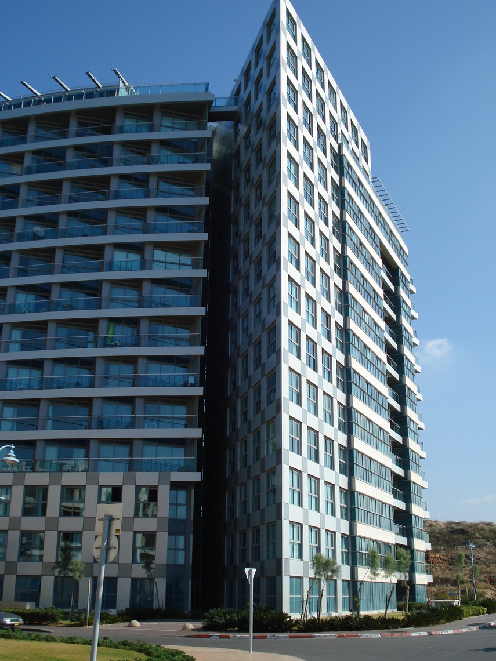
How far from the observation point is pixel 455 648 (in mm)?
25770

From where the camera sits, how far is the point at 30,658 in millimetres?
18930

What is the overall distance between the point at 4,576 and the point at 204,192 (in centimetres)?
3706

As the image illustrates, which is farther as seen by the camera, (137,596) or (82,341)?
(82,341)

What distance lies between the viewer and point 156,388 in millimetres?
54386

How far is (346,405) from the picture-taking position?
58.5m

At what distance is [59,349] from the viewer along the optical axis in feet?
185

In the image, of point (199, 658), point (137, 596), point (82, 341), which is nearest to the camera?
point (199, 658)

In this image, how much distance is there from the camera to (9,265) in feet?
205

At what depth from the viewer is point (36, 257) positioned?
62.0 m

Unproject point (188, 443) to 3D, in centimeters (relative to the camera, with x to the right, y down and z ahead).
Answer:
(-487, 929, 5397)

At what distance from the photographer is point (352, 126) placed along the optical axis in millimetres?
75949

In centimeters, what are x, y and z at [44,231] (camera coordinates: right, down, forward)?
(-1891, -924, 6078)

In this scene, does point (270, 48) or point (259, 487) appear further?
point (270, 48)

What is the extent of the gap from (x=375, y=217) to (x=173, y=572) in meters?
44.9

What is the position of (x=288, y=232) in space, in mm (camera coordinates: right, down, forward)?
(3280, -7890, 52658)

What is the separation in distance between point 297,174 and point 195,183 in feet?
39.9

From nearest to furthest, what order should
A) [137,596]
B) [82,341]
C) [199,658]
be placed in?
[199,658], [137,596], [82,341]

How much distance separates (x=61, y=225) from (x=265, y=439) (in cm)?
2843

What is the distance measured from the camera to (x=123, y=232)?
200ft

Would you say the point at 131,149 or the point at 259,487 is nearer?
the point at 259,487

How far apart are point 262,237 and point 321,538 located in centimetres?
2487

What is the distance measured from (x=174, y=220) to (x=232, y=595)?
3372cm
